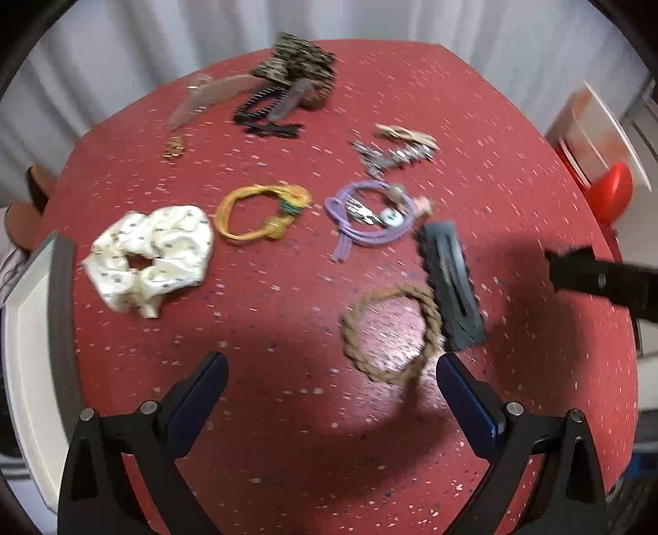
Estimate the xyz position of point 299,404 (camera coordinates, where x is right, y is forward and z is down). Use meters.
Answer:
(-0.018, 0.130, 0.068)

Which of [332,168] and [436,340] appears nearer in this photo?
[436,340]

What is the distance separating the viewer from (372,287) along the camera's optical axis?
0.150 m

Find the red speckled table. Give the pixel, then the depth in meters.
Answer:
(288, 432), 0.125 meters

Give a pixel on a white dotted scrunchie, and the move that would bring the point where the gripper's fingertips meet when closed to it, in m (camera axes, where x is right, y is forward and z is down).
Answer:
[152,255], offset (-0.120, 0.010, -0.053)

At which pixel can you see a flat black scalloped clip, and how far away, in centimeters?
(450,284), 14.3 centimeters

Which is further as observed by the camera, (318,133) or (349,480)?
(318,133)

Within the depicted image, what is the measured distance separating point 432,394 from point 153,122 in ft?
1.350

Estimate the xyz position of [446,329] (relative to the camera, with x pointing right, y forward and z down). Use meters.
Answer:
(0.067, 0.137, 0.028)

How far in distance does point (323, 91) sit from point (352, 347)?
0.725 ft

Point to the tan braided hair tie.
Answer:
(389,333)

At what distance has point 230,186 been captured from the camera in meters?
0.177

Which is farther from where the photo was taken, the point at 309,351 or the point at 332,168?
the point at 332,168

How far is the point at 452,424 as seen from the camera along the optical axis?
12.3 centimetres

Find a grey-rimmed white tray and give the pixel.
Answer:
[58, 309]

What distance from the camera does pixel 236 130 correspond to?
200 millimetres

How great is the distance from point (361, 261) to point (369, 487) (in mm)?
140

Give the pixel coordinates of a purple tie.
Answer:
[370,214]

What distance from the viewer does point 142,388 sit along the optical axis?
0.130 meters

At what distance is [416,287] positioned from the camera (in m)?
0.149

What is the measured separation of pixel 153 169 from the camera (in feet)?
0.627

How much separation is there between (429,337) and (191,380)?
125 millimetres

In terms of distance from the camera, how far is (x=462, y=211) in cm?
16.8
